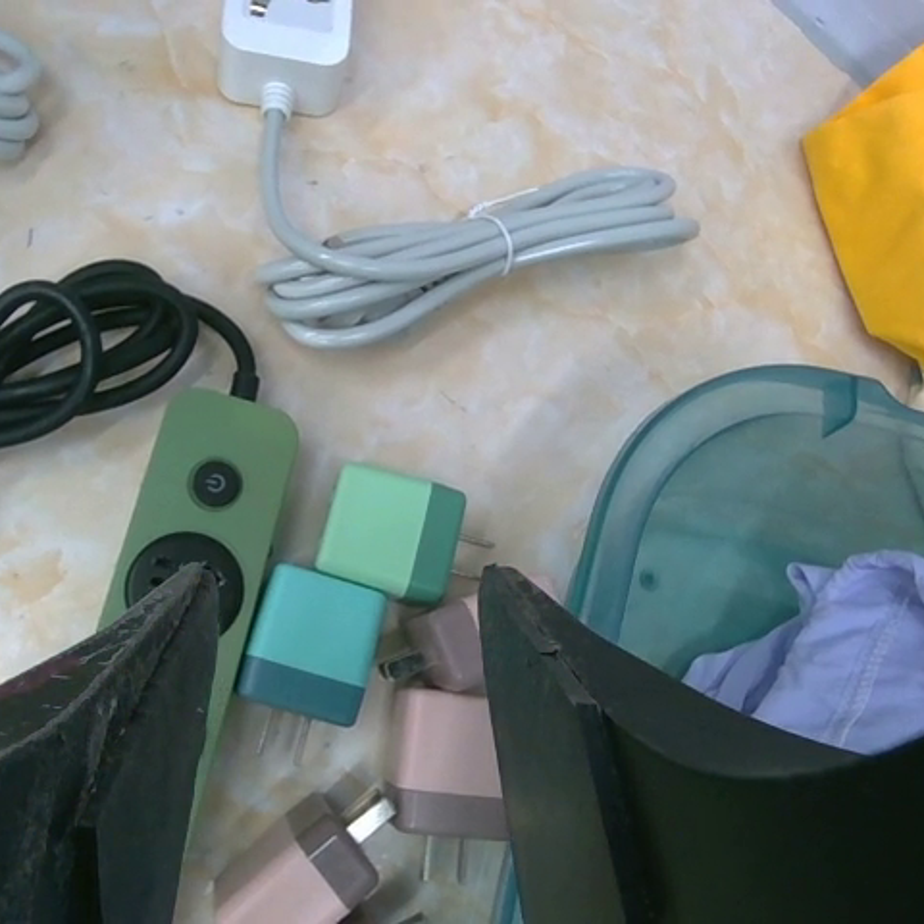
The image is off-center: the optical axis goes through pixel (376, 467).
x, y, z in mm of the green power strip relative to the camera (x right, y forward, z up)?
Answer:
(-53, 271, -8)
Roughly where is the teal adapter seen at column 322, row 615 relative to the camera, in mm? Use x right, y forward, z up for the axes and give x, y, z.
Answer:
(-18, 273, -48)
